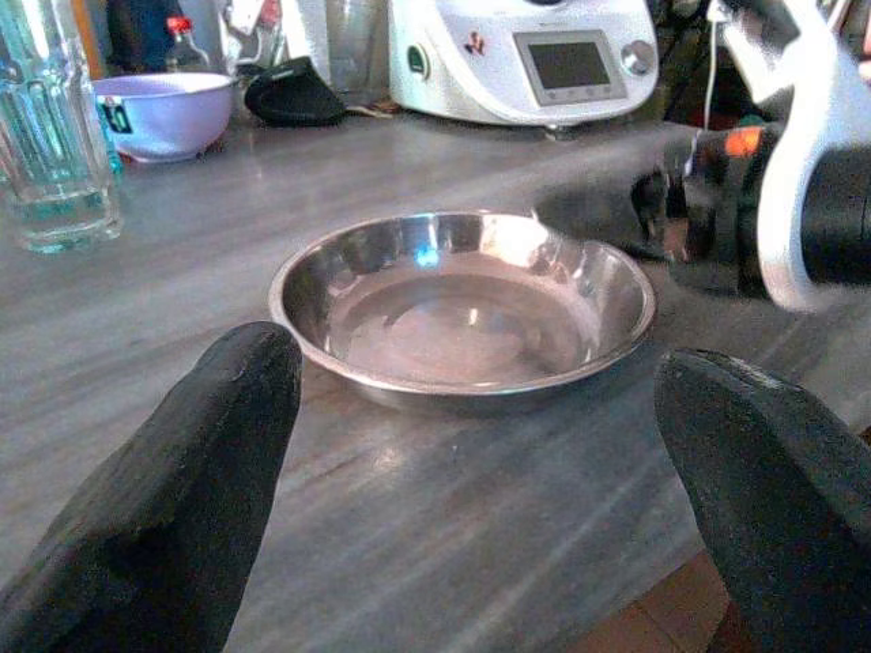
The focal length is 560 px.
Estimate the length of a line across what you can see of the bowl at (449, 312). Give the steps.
Physical span ~ 14.3 cm
Opposite edges: (271, 312), (653, 312)
Span in the image = 653 - 271 = 382 px
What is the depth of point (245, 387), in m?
0.077
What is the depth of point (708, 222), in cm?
18.8
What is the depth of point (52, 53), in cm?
29.8
